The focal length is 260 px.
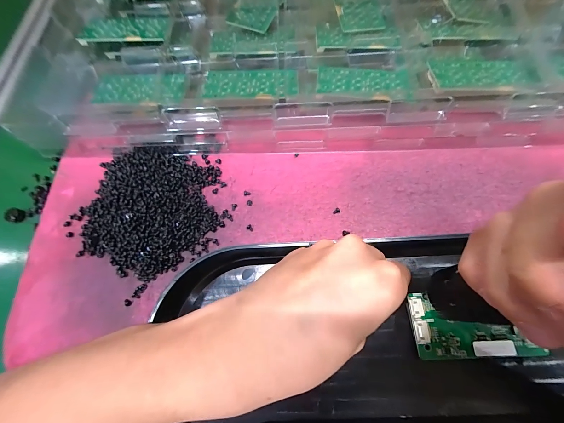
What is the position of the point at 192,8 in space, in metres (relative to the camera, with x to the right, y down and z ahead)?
(-0.101, -0.229, 0.297)

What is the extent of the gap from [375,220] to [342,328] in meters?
0.141

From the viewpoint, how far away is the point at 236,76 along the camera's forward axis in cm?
27.5

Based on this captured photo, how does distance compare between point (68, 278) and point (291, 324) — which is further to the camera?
point (68, 278)

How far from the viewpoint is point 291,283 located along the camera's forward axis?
139mm

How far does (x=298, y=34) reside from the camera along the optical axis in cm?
29.1

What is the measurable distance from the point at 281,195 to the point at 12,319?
10.02 inches

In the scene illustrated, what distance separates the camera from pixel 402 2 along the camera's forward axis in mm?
285

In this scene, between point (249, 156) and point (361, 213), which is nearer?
point (361, 213)

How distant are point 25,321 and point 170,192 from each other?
0.160 meters

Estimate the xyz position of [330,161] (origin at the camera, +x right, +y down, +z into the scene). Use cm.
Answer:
(4.9, -5.1, 26.6)

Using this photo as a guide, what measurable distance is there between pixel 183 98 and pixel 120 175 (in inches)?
3.84

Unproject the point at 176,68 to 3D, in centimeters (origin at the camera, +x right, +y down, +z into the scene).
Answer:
(-10.9, -14.7, 27.3)

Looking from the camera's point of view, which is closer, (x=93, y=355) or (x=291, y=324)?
(x=291, y=324)

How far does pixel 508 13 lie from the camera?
0.911ft

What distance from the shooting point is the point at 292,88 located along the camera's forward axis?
26.0 centimetres

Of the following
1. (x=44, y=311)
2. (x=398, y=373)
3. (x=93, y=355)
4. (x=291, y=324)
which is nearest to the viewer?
(x=291, y=324)

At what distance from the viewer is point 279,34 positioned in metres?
0.293

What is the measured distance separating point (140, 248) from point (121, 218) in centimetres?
3.2

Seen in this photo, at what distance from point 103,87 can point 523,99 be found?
0.411 metres

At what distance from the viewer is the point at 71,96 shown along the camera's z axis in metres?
0.274

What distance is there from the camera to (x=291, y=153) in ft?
0.893

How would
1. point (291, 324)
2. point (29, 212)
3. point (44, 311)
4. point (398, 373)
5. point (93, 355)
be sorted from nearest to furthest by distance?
point (291, 324) → point (93, 355) → point (398, 373) → point (44, 311) → point (29, 212)
